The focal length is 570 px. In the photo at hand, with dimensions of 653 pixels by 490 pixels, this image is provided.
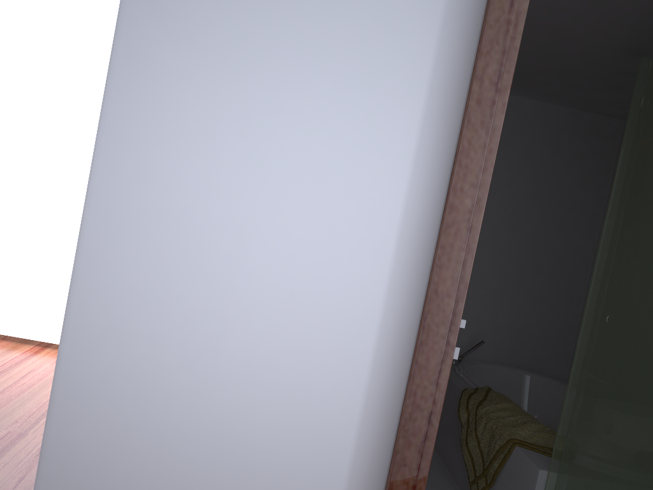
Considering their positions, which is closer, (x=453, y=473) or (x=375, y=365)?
(x=375, y=365)

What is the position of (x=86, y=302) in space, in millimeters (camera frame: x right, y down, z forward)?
(-498, 118, 1174)

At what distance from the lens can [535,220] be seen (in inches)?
156

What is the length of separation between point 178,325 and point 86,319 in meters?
0.19

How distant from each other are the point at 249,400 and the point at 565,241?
3360mm

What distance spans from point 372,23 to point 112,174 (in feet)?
2.04

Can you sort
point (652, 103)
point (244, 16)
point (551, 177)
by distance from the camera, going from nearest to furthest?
point (244, 16) < point (652, 103) < point (551, 177)

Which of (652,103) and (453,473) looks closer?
(652,103)

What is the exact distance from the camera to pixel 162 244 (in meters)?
1.18

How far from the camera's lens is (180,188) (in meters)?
1.17

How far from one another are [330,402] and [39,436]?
1.99 meters

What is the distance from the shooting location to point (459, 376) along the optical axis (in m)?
3.47

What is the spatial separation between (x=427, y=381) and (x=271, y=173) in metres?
0.55

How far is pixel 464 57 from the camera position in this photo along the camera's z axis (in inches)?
47.3

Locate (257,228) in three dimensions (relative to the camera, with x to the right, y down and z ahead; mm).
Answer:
(-144, -34, 1192)

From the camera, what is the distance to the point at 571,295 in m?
4.03

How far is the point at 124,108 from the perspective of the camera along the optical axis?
3.79 ft

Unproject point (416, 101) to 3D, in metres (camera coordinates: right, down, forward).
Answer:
(0.19, -0.31, 1.20)

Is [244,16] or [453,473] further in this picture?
[453,473]

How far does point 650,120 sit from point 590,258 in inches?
85.3

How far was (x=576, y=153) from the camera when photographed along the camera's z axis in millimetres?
3958

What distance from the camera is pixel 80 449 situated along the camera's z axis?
1.19 meters

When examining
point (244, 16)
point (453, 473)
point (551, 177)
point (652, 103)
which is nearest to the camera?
point (244, 16)
